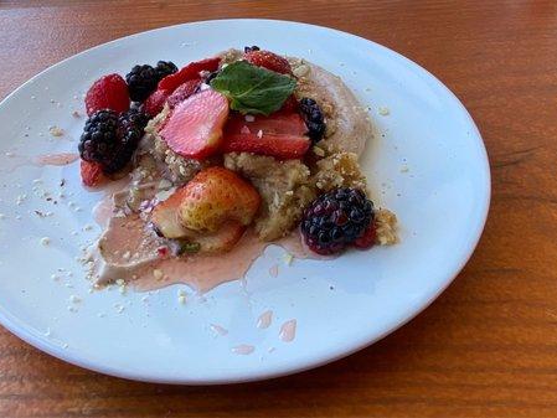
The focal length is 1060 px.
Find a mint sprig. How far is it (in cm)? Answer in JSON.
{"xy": [253, 88], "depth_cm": 48.4}
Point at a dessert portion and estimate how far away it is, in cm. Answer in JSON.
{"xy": [225, 168], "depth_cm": 48.3}
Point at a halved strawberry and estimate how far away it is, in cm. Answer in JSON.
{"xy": [267, 135], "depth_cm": 47.9}
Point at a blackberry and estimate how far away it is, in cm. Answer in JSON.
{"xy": [336, 220], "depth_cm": 44.8}
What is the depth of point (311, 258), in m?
0.456
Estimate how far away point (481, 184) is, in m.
0.461
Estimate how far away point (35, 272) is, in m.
0.460
